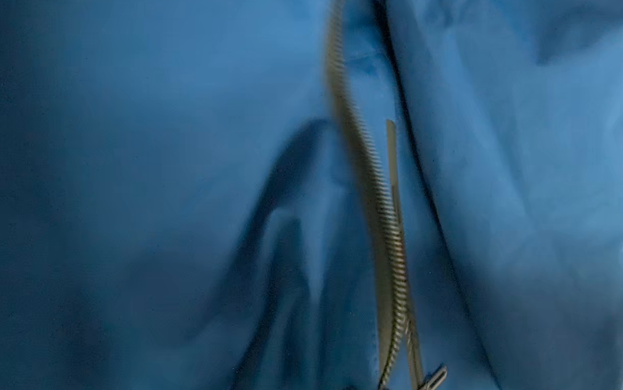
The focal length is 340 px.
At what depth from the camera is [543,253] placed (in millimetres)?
190

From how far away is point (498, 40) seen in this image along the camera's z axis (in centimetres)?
15.0

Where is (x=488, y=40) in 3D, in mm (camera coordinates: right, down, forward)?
(82, -67, 152)

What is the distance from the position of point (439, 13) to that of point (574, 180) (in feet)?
0.361

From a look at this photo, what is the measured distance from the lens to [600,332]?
206 mm

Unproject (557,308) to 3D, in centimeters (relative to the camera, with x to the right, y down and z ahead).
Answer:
(16.5, 7.1, 20.3)

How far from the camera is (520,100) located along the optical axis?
6.14 inches

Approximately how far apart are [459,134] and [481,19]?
0.049 m

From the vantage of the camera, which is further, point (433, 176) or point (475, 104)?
point (433, 176)

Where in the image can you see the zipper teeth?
(378,216)

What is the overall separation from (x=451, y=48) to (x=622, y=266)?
16.9cm

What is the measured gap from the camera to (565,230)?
7.16 inches

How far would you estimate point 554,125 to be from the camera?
157 millimetres

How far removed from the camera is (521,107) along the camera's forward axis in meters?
0.157

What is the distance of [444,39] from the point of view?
0.514 feet
